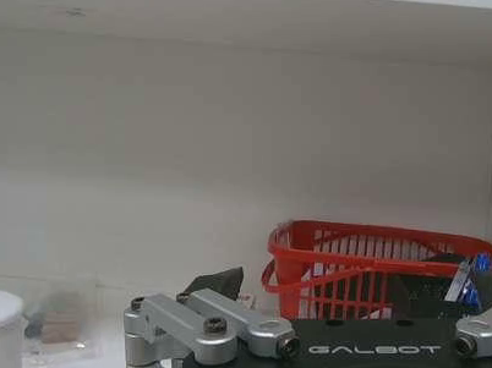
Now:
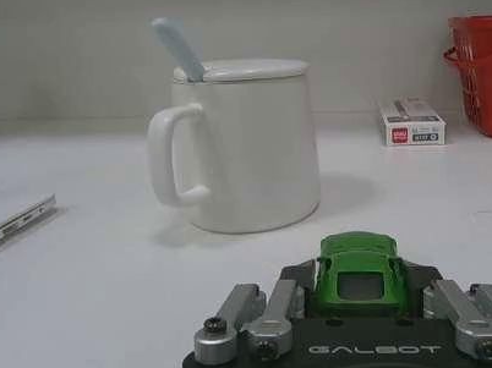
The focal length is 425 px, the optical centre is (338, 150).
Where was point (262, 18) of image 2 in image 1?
[117, 174]
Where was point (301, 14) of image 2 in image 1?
[157, 174]
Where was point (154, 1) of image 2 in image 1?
[9, 144]
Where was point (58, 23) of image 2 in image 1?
out of view
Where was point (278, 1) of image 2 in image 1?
[136, 160]
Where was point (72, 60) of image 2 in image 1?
out of view
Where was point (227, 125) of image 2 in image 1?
out of view
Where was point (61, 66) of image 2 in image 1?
out of view
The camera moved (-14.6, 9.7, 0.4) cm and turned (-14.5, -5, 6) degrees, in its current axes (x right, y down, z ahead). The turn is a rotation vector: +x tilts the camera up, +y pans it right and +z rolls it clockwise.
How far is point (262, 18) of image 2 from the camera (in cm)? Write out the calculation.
In image 1: (117, 174)
Lens distortion: small
Corrected for the turn = (117, 174) rotated by (14.5, 5, -6) degrees = (158, 87)
Disparity in x = 158 - 262 = -104 px
Pixels from centre = 158 - 338 = -180 px
Depth = (focal length * move right - pixels from centre * move ahead) / disparity = (425 * (-14.6) - (-180) * 0.4) / (-104) = (-6205 - (-72)) / (-104) = -6133 / (-104) = 59.0 cm
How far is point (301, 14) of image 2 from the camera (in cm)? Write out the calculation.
In image 1: (157, 174)
Lens distortion: small
Corrected for the turn = (157, 174) rotated by (14.5, 5, -6) degrees = (195, 83)
Disparity in x = 195 - 301 = -106 px
Pixels from centre = 195 - 338 = -143 px
Depth = (focal length * move right - pixels from centre * move ahead) / disparity = (425 * (-14.6) - (-143) * 0.4) / (-106) = (-6205 - (-57.2)) / (-106) = -6147.8 / (-106) = 58.0 cm
